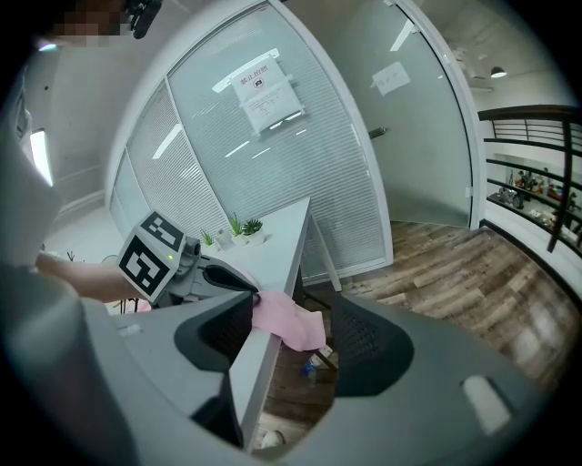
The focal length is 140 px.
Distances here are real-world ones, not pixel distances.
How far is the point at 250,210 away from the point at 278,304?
0.903m

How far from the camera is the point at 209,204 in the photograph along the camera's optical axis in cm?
104.5

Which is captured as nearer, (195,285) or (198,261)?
(195,285)

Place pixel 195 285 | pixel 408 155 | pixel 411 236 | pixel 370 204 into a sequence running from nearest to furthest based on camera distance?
pixel 195 285, pixel 370 204, pixel 408 155, pixel 411 236

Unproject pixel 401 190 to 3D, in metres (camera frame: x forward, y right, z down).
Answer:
(1.183, 1.153, -0.381)

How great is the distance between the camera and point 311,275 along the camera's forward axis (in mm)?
1157

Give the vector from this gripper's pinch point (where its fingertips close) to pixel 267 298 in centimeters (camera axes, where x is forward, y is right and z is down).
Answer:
(9.9, -3.0, 6.1)

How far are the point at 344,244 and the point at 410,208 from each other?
0.925 meters

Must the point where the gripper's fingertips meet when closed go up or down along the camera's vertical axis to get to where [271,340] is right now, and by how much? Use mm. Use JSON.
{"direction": "down", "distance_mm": 92}

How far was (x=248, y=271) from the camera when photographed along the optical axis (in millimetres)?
326

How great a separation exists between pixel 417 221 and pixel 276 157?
4.971 feet

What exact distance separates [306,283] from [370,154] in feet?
3.669

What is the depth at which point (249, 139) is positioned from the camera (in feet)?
2.610

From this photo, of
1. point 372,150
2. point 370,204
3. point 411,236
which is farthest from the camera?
point 411,236

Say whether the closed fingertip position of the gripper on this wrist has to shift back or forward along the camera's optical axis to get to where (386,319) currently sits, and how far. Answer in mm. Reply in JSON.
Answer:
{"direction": "back", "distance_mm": 59}

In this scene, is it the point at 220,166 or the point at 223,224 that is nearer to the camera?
the point at 220,166

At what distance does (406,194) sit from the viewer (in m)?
1.143

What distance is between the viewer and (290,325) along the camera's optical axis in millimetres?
160

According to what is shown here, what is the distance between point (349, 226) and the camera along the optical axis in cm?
92.6

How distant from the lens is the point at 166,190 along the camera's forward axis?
108.1 centimetres

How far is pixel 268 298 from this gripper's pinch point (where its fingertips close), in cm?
11.8

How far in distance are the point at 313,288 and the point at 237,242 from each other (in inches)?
35.06

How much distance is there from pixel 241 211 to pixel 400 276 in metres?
1.302

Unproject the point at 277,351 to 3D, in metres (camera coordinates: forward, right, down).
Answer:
(0.148, -0.018, 0.169)

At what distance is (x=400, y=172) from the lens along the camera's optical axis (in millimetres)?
1073

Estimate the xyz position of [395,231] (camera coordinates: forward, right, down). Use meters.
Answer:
(1.261, 1.111, 0.047)

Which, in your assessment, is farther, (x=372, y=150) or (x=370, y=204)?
(x=370, y=204)
